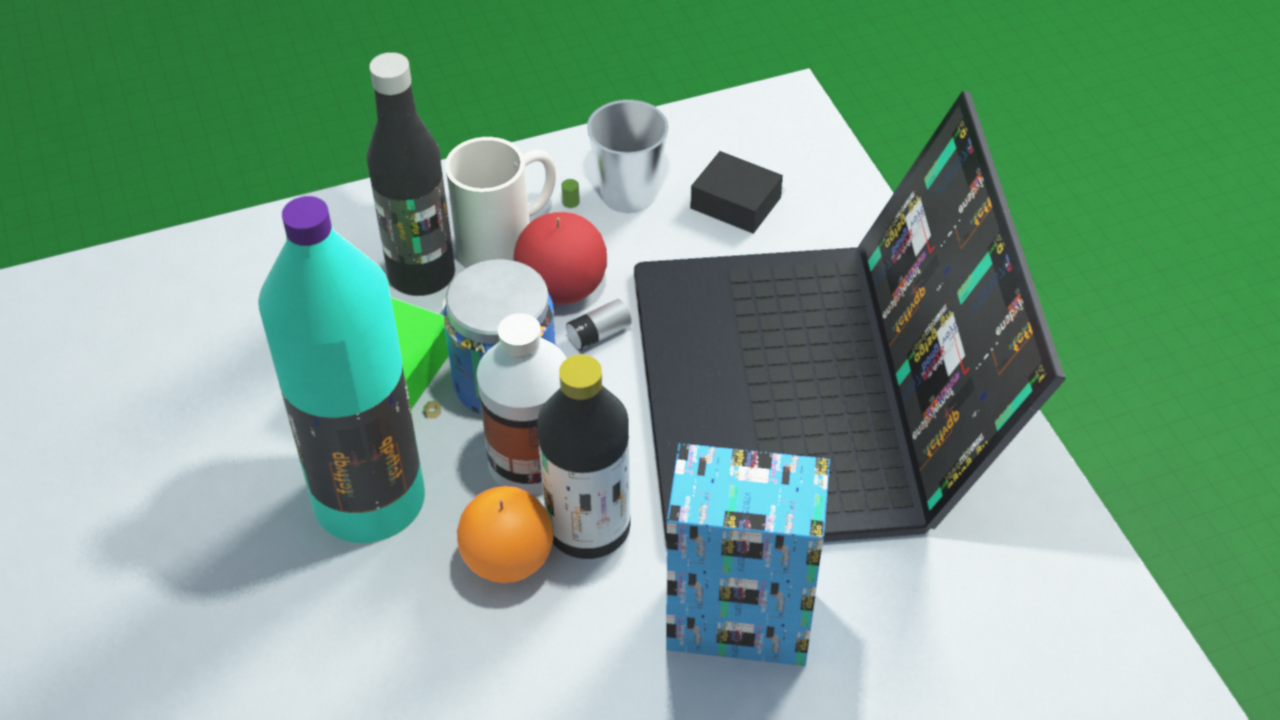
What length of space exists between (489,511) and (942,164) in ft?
1.521

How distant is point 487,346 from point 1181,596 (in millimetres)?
1344

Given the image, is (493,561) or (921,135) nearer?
(493,561)

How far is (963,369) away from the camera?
124.2 cm

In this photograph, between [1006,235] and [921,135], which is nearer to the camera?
[1006,235]

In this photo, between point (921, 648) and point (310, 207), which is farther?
point (921, 648)

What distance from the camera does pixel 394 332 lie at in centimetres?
113.9

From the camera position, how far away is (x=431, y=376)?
1.362m

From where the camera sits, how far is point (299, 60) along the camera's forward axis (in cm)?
300.5

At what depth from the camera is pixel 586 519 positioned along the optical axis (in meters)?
1.210

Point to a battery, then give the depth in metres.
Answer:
[598, 324], 1.374 metres

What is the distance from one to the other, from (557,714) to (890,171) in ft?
5.911

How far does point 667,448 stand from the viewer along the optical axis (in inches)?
51.31

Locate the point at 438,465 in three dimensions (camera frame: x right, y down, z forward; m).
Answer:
(-0.160, 0.084, 1.309)

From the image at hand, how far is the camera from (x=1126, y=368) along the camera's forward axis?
2.514m

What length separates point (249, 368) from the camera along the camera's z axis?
1376mm

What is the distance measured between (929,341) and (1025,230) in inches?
58.32

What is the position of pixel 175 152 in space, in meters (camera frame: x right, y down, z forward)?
(-0.804, -0.359, 2.846)

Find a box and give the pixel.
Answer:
(744, 553)
